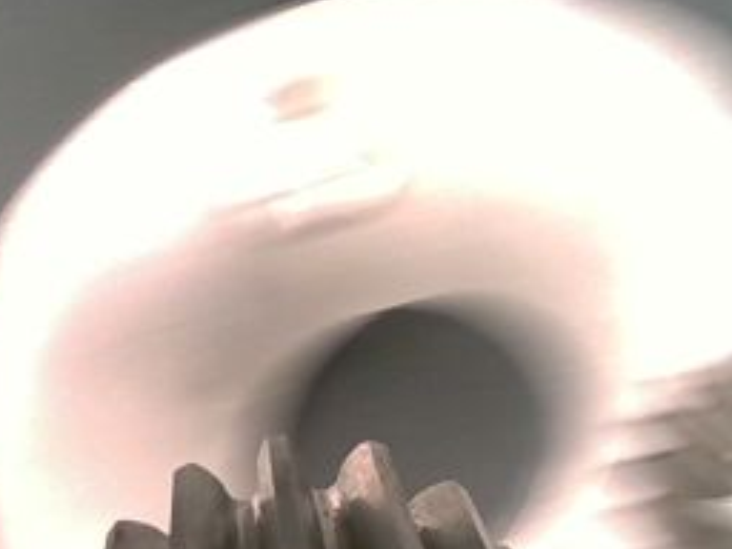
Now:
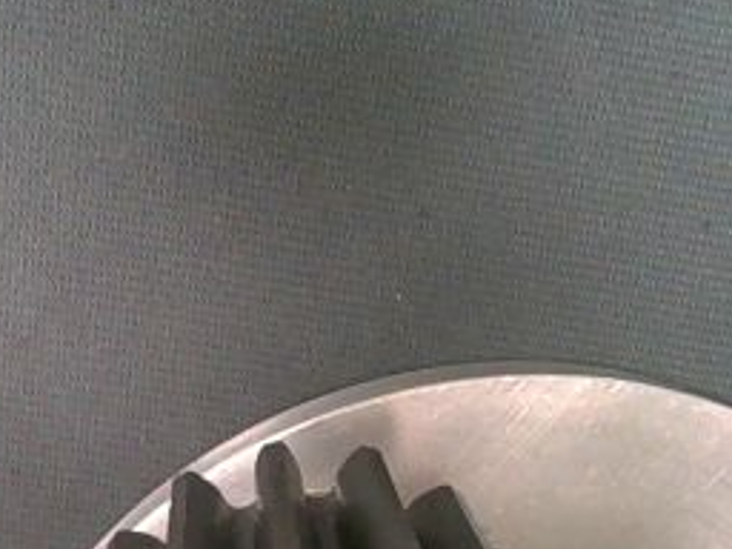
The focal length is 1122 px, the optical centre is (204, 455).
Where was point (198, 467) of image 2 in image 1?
[233, 35]
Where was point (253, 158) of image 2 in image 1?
out of view
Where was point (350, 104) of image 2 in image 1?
out of view
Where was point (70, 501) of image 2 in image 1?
[111, 68]
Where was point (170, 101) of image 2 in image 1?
out of view
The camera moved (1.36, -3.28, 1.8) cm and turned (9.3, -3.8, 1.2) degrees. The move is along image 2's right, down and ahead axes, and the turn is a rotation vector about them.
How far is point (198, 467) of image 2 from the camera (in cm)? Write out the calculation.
Match in image 1: (233, 35)
Lens distortion: small
Corrected for the turn = (233, 35) rotated by (-9.3, 3.8, -1.2) degrees = (298, 230)
Shift in y = 230 − 467 = -237 px
Pixels from centre = 230 − 455 = -225 px
Depth = (focal length × move down − pixels from centre × move ahead) ÷ shift = (1122 × (-3.28) − (-225) × 1.8) ÷ (-237) = (-3680.16 − (-405)) ÷ (-237) = -3275.16 ÷ (-237) = 13.8 cm
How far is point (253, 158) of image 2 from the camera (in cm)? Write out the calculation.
Match in image 1: out of view, so can't triangulate
Estimated depth ≈ 13.0 cm
